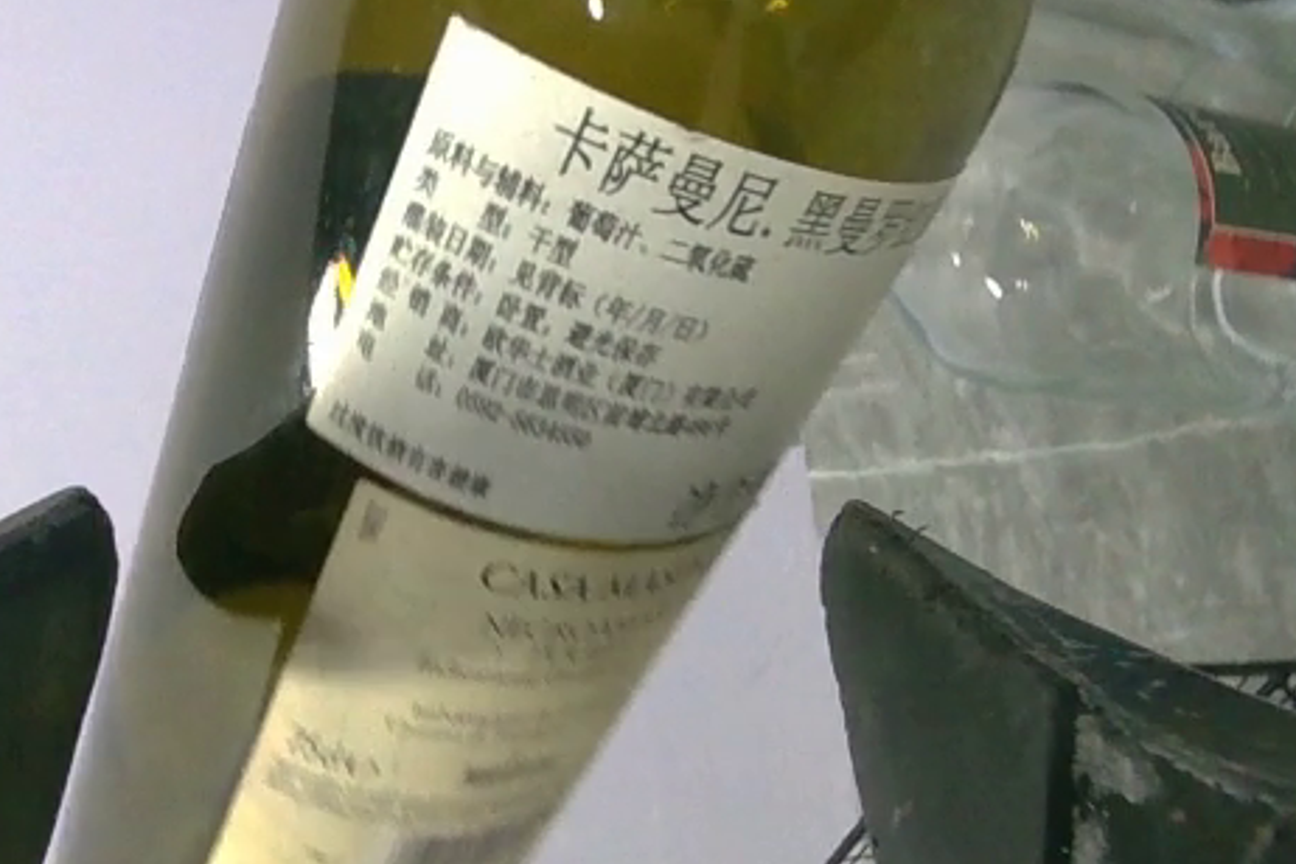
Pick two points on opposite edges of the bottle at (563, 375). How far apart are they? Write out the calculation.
Real span ~ 6.3 cm
Edge pixels: (208, 277), (792, 439)
Span in pixels = sqrt((792 - 208)**2 + (439 - 277)**2) = 606 px
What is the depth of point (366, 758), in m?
0.139
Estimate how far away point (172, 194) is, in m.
0.633
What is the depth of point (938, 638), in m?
0.111
